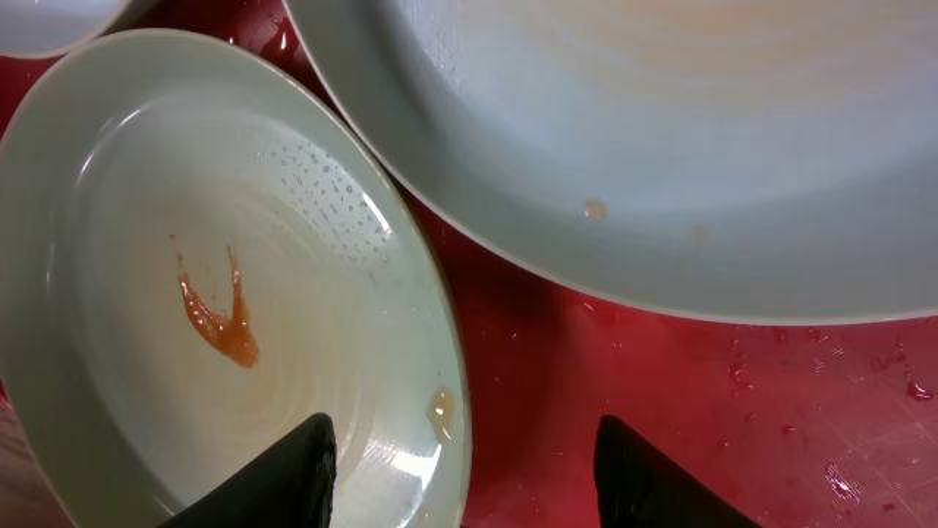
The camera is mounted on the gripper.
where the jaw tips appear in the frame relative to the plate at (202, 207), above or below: below
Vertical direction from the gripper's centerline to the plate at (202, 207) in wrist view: up
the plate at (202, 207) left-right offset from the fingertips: left: 7.9 cm
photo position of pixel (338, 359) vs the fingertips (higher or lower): higher
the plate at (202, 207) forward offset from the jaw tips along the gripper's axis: 6.4 cm
